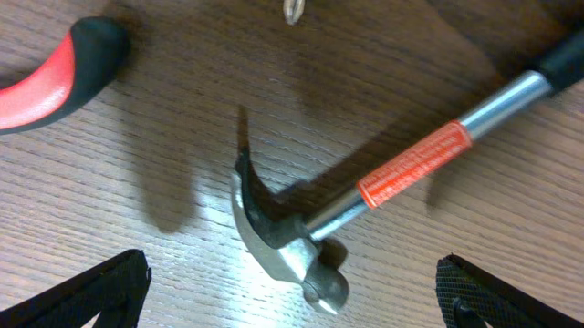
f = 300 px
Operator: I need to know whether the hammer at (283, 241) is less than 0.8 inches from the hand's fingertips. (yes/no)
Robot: Yes.
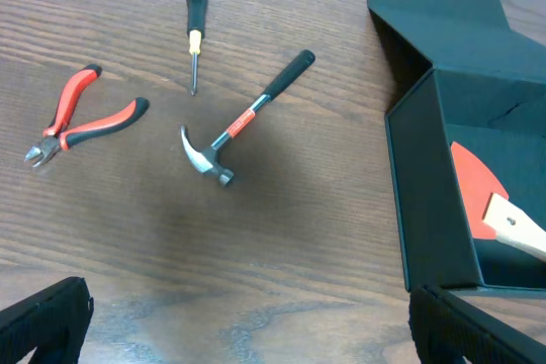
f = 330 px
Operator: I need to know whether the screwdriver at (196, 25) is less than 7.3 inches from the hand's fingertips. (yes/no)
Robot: No.
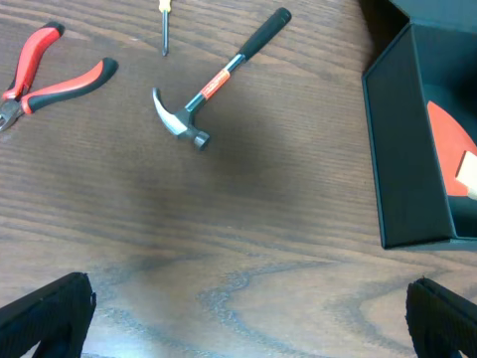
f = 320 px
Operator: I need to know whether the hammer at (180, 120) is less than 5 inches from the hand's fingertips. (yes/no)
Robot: No.
